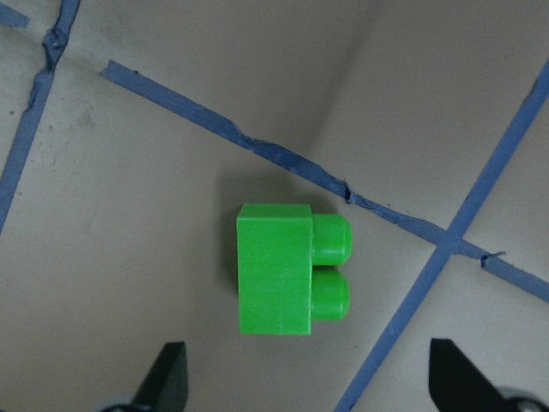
Measured from the camera, the point at x=480, y=375 is 0.118 m away.
The actual distance between the point at x=271, y=185 and the point at x=392, y=121 is close to 0.073 m.
The range from the camera to the point at x=99, y=214 is 0.230 m.
The point at x=388, y=154 is at a depth of 0.215 m.
The point at x=392, y=121 has a depth from the camera of 0.211 m.
The point at x=233, y=33 and the point at x=480, y=375 sit about 0.183 m from each other.
